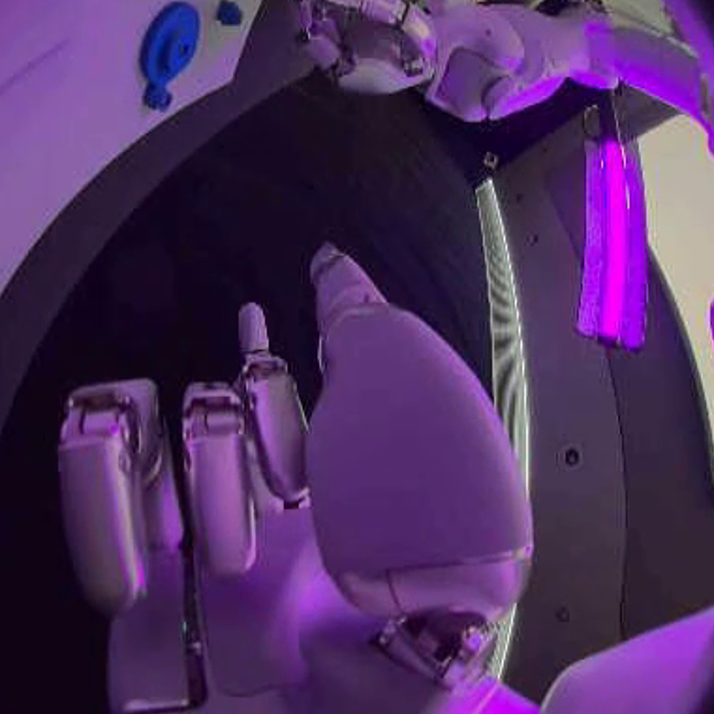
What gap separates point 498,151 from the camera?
2.013 metres

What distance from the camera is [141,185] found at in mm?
205

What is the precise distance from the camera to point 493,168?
84.67 inches

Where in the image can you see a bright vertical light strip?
[615, 247]

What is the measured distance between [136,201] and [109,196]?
6.3 cm

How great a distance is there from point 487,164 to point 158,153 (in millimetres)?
2855

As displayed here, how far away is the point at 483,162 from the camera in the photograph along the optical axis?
84.32 inches

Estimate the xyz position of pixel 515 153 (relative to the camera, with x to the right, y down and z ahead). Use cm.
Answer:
(162.1, -158.5, 195.6)

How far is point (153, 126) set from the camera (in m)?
0.159

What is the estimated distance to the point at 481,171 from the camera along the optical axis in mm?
2211

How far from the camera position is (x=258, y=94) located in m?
0.360

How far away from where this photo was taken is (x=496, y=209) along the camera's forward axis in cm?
205.9

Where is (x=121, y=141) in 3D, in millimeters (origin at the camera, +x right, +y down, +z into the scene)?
(-203, -158, 129)

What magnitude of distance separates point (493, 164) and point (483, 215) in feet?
1.686

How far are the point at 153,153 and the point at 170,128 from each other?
31mm

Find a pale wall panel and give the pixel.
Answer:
(705, 228)
